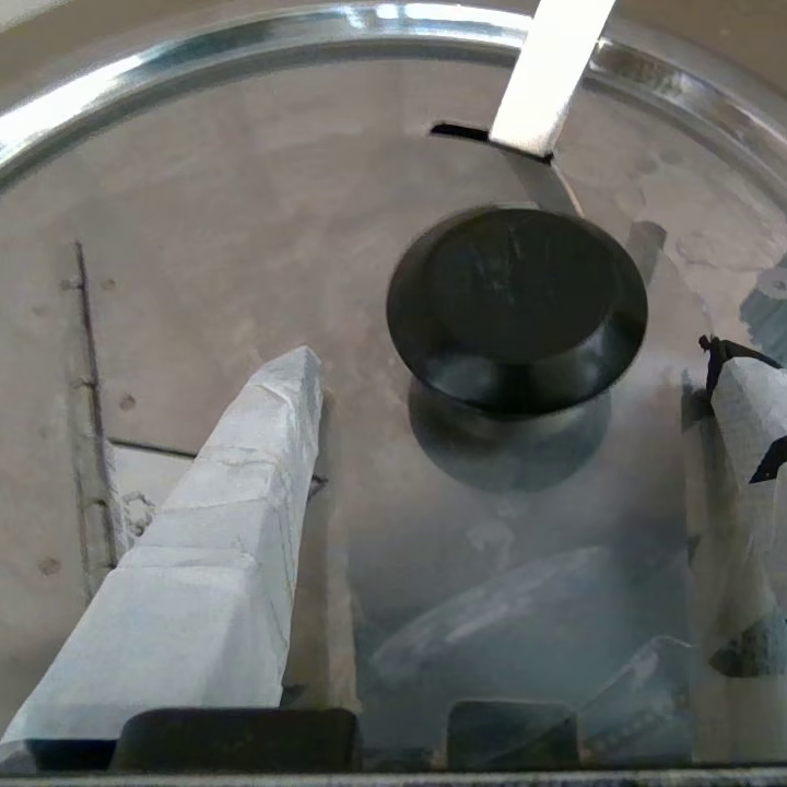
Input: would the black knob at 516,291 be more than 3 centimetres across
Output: Yes
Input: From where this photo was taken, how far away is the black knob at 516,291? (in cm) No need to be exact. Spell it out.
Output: Eleven centimetres
